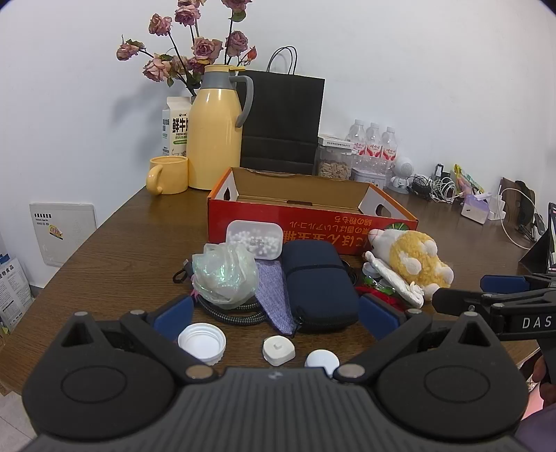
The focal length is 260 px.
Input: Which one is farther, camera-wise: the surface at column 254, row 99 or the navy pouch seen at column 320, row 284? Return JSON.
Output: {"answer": "surface at column 254, row 99"}
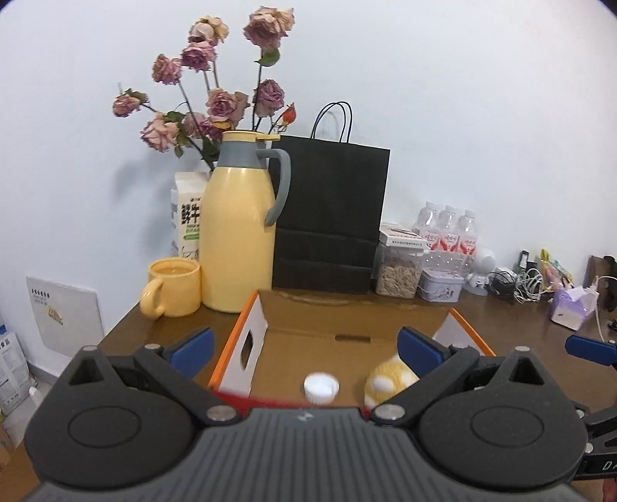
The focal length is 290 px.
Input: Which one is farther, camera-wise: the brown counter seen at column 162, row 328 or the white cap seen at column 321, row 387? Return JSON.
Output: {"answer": "brown counter"}
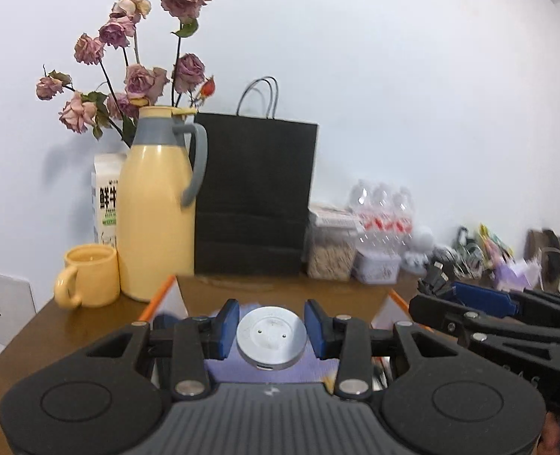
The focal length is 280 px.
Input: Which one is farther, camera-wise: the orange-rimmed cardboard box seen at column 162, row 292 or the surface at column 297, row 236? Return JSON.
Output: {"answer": "surface at column 297, row 236"}
